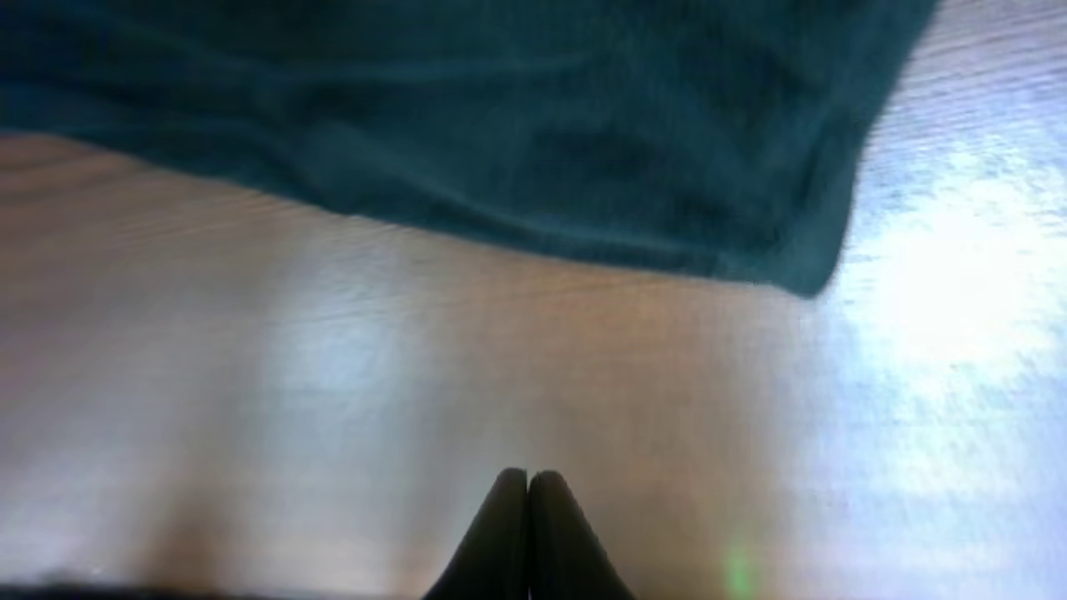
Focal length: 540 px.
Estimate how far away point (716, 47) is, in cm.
12.6
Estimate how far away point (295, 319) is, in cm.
20.7
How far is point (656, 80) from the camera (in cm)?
13.3
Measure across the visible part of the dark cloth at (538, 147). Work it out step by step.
Physical size ≈ 22.4 cm
Endpoints: (109, 147), (861, 147)
Apparent size = 861 − 109 = 752 px
